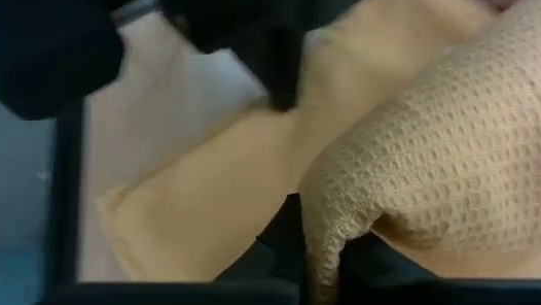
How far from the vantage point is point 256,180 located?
174 mm

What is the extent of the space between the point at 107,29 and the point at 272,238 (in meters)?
0.068

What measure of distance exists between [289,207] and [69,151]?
0.154 m

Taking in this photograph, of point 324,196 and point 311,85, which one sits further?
point 311,85

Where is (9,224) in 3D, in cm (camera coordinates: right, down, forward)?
(-13.9, 3.8, 18.2)

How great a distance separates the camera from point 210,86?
19.8 centimetres

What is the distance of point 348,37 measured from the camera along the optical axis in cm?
20.0

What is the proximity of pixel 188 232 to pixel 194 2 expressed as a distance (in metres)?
0.108

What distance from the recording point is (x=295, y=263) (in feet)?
0.211

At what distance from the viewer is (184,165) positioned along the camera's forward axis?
18.1 centimetres

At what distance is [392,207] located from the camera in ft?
0.258

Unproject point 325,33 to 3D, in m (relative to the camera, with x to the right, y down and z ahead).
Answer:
(0.034, -0.072, 0.203)

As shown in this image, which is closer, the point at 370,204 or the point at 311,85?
the point at 370,204

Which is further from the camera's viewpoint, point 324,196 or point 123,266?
point 123,266

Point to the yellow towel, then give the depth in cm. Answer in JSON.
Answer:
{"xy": [320, 225], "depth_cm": 7.7}

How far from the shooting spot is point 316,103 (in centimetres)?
18.7

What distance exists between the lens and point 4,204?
0.186 metres

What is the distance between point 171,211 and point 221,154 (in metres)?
0.039
